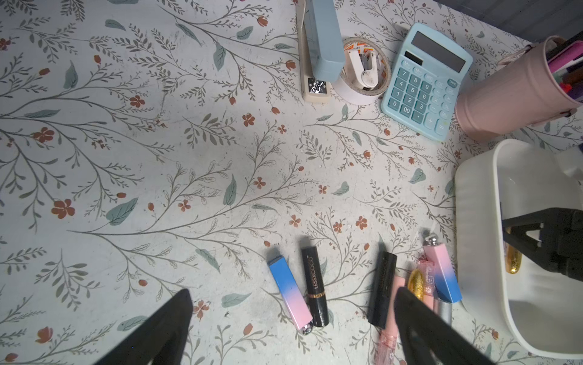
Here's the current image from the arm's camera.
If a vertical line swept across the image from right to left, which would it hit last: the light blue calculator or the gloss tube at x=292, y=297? the gloss tube
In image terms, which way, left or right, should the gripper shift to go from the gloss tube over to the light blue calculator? right
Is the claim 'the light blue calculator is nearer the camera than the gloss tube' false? yes
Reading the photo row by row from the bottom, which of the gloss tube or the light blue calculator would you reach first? the gloss tube
